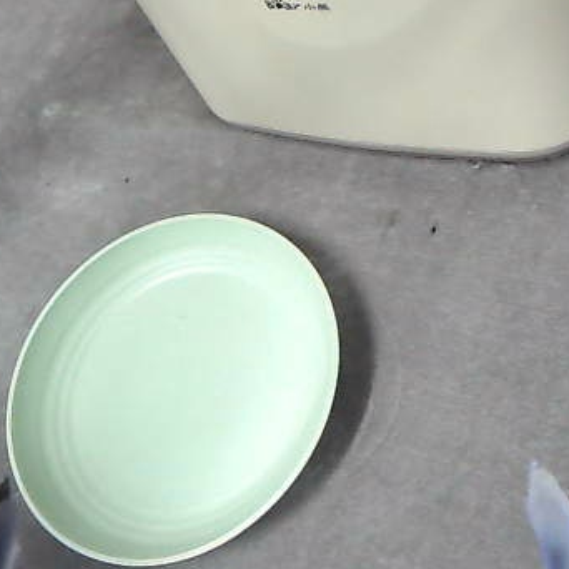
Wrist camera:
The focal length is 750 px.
1. Side of the toaster at (498, 57) with respect to the end effector: left or right?
right
2. In its own camera frame, must the tool tip rise or drop to point straight at the toaster at (498, 57)?
up
3. Are the gripper fingertips closer than 7 inches to the plate at (177, 371)? (Y/N)
N
4. Approach-axis distance from fingertips to the toaster at (498, 57), please. Give it in inches. Number only.
9.0
